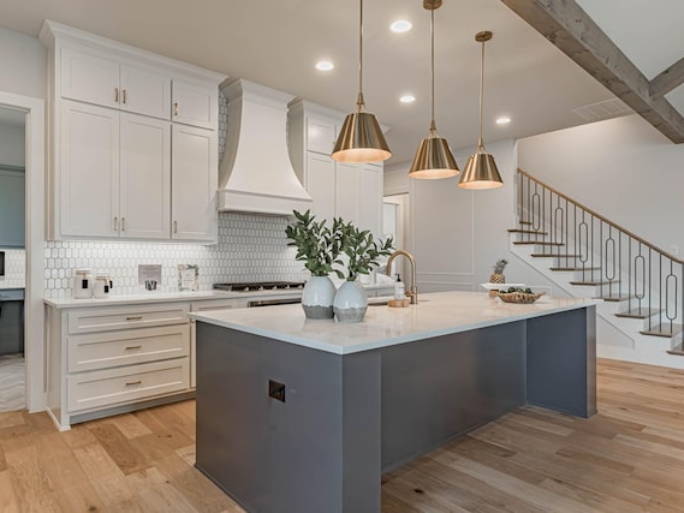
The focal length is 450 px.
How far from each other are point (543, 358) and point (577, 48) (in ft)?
7.40

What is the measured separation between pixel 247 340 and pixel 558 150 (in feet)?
21.3

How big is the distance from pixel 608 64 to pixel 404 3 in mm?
1649

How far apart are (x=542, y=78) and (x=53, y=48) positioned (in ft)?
13.5

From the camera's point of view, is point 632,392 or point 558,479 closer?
point 558,479

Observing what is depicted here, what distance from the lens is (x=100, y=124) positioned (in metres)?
3.42

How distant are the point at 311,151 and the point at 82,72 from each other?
2267 mm

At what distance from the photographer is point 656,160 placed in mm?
5965

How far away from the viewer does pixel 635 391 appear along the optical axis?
4.04 meters

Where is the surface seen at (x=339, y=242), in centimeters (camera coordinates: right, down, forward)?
(-1, -7, 218)

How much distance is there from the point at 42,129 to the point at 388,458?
3420 millimetres

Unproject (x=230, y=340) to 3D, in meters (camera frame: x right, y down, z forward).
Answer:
(-0.55, 0.41, 2.16)

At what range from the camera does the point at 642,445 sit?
285cm

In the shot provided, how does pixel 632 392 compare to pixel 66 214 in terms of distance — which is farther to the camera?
pixel 632 392

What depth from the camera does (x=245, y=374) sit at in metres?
2.06

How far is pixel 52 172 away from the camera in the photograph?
328 centimetres

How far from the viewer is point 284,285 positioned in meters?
4.36

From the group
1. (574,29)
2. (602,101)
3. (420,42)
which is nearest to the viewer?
(574,29)

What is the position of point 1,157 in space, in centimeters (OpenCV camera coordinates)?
(-431, -125, 555)

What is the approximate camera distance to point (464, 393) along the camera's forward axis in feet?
9.66

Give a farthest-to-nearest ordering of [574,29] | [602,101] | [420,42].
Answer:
[602,101] → [420,42] → [574,29]

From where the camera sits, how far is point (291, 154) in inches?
194

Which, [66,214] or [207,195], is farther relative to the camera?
[207,195]
